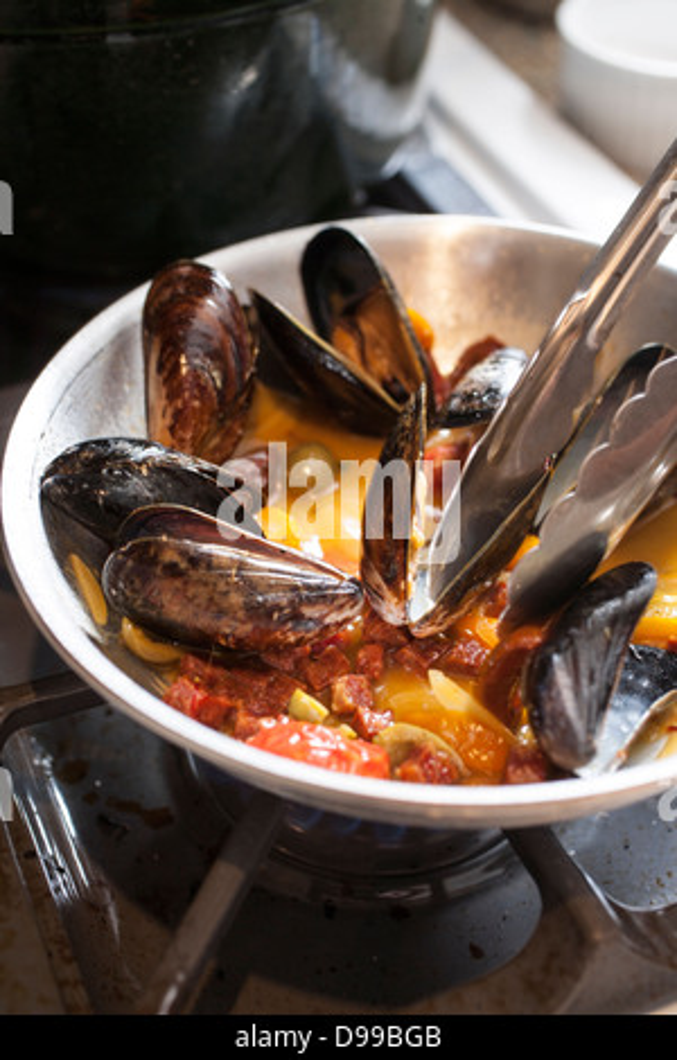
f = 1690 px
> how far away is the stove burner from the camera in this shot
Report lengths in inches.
Around 18.8 inches
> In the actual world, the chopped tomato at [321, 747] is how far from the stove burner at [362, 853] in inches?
Around 2.1 inches
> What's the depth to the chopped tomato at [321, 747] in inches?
Around 17.3 inches
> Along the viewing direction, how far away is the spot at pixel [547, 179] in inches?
Around 27.9 inches
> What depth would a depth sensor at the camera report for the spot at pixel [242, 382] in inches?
Around 21.0 inches
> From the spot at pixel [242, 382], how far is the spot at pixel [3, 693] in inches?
Around 5.0 inches
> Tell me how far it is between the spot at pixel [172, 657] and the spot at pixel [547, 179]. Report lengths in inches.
Around 12.9 inches
